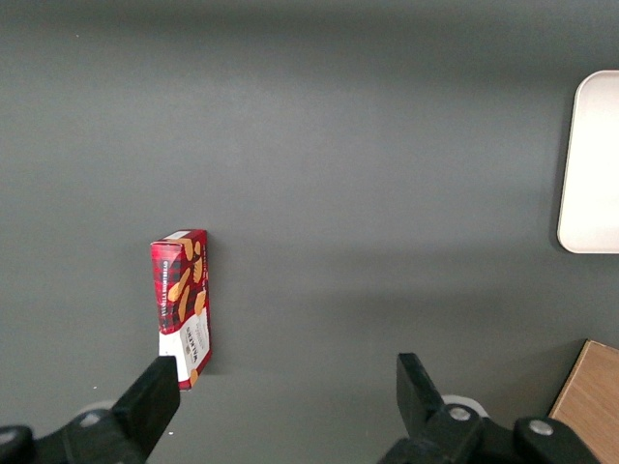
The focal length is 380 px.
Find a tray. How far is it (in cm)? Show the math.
Position in the image: (590, 164)
Endpoints: (587, 76), (587, 253)
Size in the image = 253 − 76 = 177 px
True size ≈ 24.9 cm
Distance from the camera = focal length × true size / size in the image = 380 × 24.9 / 177 = 53.5 cm
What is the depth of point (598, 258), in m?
0.559
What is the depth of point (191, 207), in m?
0.537
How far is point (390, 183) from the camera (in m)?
0.534
